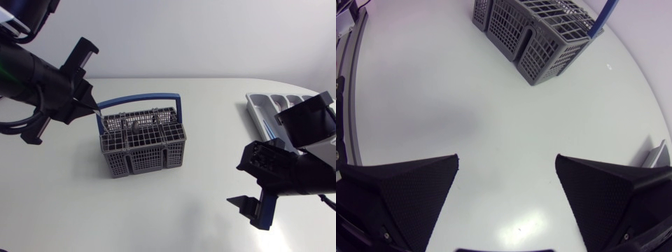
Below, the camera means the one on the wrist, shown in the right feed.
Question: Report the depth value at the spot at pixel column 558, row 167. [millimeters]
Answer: 97 mm

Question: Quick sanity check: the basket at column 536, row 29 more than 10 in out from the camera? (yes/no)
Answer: no

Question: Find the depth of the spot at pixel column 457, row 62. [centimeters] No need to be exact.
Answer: 26 cm

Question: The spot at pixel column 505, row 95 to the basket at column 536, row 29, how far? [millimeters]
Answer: 118 mm

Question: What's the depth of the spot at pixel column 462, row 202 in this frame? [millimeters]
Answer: 197 mm

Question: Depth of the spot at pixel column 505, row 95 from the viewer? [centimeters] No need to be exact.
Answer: 26 cm

